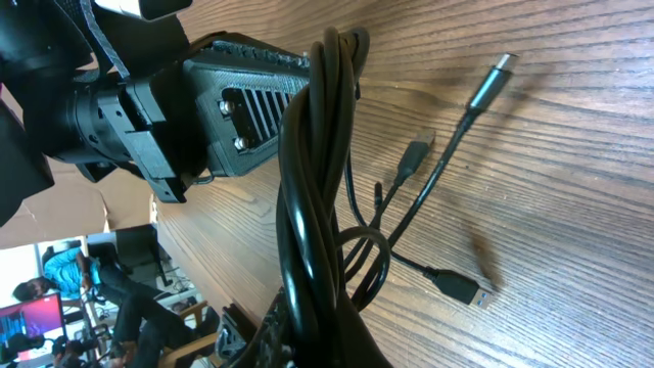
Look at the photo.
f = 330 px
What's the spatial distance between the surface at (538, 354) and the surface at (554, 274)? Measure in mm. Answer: 56mm
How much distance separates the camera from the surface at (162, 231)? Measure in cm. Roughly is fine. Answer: 81cm
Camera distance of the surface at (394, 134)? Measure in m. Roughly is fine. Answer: 0.27m
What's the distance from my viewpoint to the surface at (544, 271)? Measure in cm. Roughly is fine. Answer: 20cm
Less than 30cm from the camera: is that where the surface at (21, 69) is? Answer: yes
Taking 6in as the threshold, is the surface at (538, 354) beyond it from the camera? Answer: yes
